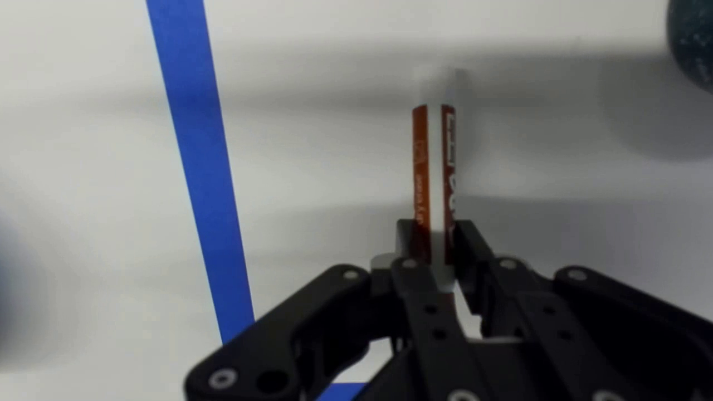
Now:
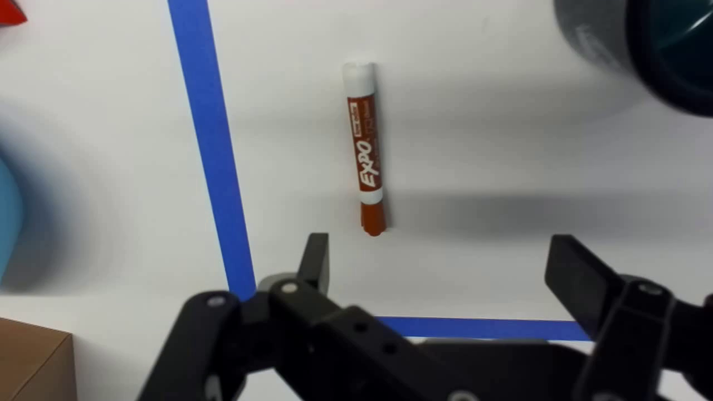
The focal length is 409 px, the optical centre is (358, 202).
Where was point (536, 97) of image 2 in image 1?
[623, 133]
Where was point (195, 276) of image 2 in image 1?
[182, 342]
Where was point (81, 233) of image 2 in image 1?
[30, 297]
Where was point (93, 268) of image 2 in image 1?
[48, 337]
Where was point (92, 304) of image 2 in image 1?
[48, 378]
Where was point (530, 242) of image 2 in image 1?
hidden
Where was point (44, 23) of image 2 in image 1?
out of view
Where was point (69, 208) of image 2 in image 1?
[13, 268]
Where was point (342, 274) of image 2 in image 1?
hidden
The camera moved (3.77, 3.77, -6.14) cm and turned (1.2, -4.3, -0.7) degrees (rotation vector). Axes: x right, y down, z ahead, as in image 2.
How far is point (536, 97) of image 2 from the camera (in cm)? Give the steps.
In image 1: (623, 133)
Lens distortion: small
Without the rotation = (623, 133) rotated by (-1.2, 4.3, 0.7) degrees = (669, 142)
Shift in x = 669 - 536 = 133 px
Pixels from centre = 669 - 358 = 311 px
Depth = (focal length · move right - pixels from centre · move ahead) / shift = (409 · 3.77 - 311 · (-6.14)) / 133 = (1541.93 - (-1909.54)) / 133 = 3451.47 / 133 = 26.0 cm
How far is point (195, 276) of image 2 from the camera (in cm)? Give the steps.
In image 1: (182, 342)
Lens distortion: small
Without the rotation = (182, 342) rotated by (-1.2, 4.3, 0.7) degrees = (214, 345)
Shift in y = 345 - 276 = 69 px
Pixels from centre = 345 - 202 = 143 px
Depth = (focal length · move down - pixels from centre · move ahead) / shift = (409 · 3.77 - 143 · (-6.14)) / 69 = (1541.93 - (-878.02)) / 69 = 2419.95 / 69 = 35.1 cm
